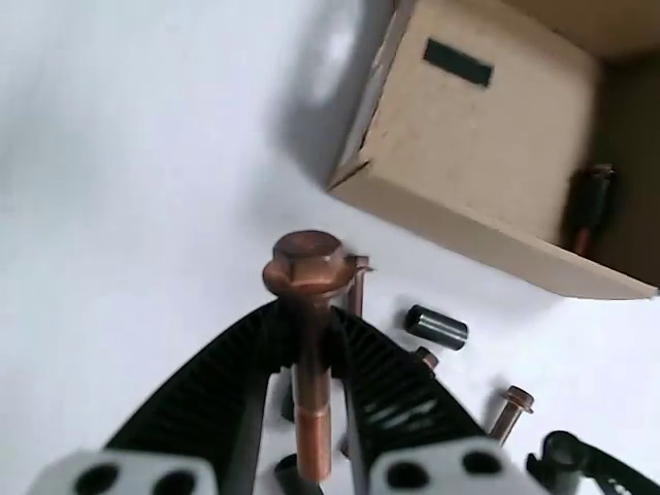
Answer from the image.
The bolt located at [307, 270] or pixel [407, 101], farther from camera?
Pixel [407, 101]
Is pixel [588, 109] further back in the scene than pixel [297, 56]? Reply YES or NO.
YES
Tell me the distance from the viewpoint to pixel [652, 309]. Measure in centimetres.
~33.1 centimetres
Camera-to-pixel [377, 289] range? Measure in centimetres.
~27.7 centimetres
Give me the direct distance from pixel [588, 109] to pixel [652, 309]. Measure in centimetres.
~15.0 centimetres
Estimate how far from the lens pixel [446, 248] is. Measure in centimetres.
~28.9 centimetres
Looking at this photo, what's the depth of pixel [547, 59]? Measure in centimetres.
~33.1 centimetres
